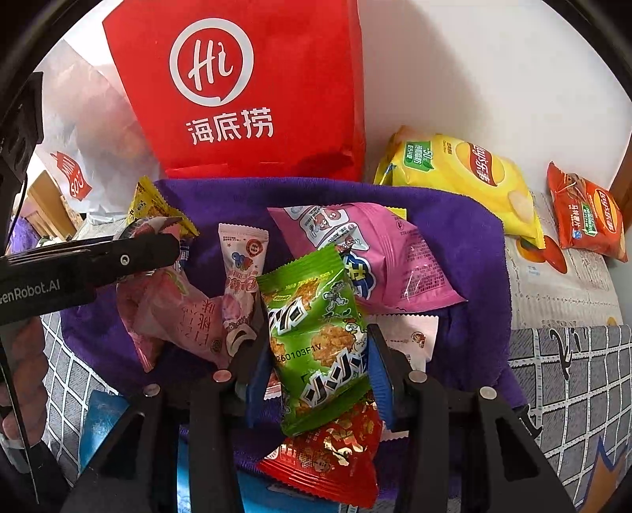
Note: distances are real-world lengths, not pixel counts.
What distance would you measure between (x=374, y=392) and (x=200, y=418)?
0.067 meters

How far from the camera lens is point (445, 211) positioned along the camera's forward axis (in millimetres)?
174

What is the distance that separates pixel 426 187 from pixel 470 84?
161mm

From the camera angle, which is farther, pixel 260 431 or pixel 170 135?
pixel 170 135

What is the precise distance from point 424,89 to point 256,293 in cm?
27.3

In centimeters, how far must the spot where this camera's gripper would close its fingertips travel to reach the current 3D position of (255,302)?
4.8

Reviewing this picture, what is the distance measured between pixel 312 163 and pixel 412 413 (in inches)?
7.49

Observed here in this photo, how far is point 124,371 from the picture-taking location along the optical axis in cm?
13.0

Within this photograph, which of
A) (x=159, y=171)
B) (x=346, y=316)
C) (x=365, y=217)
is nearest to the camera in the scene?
(x=346, y=316)

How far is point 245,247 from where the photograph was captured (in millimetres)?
167

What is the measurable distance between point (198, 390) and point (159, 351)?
0.400 ft

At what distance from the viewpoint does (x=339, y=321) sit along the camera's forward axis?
104mm

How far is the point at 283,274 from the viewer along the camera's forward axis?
11.3 cm

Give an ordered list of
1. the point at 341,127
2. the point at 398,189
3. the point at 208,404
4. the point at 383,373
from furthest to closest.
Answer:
the point at 398,189, the point at 341,127, the point at 383,373, the point at 208,404

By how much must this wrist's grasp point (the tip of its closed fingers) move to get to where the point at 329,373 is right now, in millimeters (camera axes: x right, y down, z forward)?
(2, 7, -34)

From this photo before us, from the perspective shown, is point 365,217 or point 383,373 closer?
point 383,373

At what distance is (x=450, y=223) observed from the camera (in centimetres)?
17.0

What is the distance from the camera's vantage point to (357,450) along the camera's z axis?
79 millimetres

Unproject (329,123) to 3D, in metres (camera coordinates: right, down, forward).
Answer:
(0.006, -0.109, 0.159)

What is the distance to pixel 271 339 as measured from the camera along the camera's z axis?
100 millimetres

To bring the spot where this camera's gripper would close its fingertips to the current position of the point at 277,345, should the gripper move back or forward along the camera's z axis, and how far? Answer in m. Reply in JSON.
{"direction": "back", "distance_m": 0.030}

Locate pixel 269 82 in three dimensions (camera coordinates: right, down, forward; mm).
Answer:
(-38, -137, 138)

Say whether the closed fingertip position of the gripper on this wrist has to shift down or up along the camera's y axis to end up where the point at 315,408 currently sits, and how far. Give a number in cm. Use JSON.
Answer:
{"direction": "down", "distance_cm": 2.4}

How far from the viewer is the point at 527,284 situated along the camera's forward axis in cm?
16.2

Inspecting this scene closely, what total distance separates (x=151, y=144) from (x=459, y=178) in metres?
0.325

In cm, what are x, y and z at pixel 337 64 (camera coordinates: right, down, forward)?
(1.1, -13.5, 11.9)
